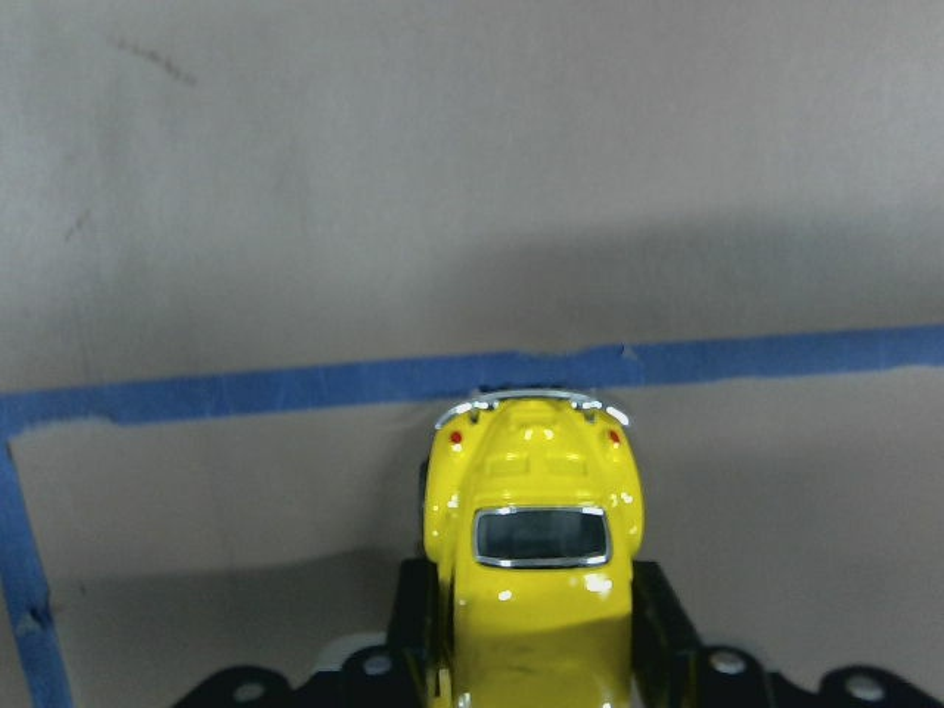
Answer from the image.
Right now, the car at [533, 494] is 0.04 metres from the gripper tips.
